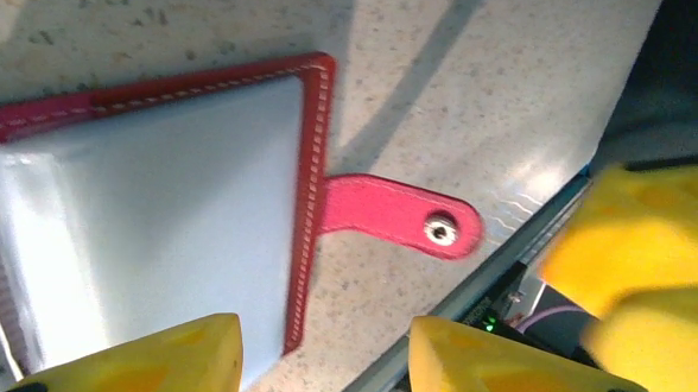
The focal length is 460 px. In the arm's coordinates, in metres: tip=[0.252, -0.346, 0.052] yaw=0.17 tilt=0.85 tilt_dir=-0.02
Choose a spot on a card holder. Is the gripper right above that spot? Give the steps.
Card holder: at (140, 182)
Going straight down, the gripper lands at: (228, 263)
Error right in the picture ≈ -0.015 m
Error up in the picture ≈ 0.032 m
Picture right, in the arm's axes = (cos(yaw), sin(yaw)) = (cos(0.17), sin(0.17)) = (0.986, 0.169)
Picture up, in the arm's axes = (-sin(yaw), cos(yaw)) = (-0.169, 0.986)
Move = error right × picture right + error up × picture up = -0.015 × (0.986, 0.169) + 0.032 × (-0.169, 0.986) = (-0.020, 0.029) m
Goal = tip + move = (0.252, -0.346) + (-0.020, 0.029) = (0.232, -0.317) m
Distance to move = √((-0.020)² + 0.029²) = 0.035 m
Lined up (within 0.02 m)? 0.035 ≥ 0.02, so no
